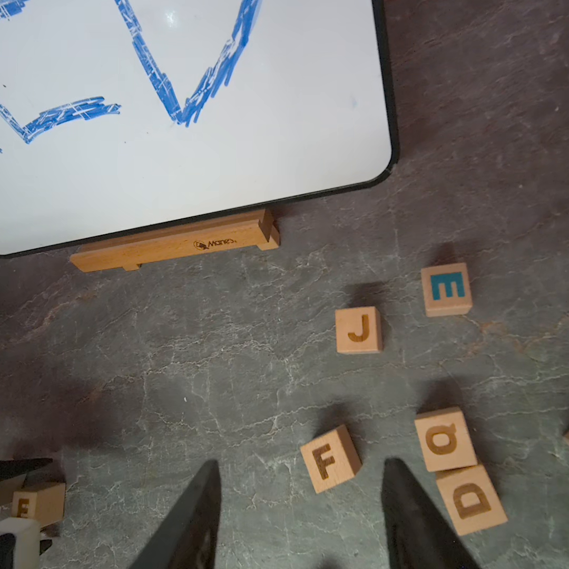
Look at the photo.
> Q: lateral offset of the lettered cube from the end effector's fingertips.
right 9.0 centimeters
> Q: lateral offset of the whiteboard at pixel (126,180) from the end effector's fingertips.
left 13.3 centimeters
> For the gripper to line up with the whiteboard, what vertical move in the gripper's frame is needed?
up 3.2 centimeters
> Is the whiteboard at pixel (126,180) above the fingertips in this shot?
yes
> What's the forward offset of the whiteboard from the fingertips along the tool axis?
21.1 centimeters
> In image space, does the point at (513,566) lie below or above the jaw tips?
below
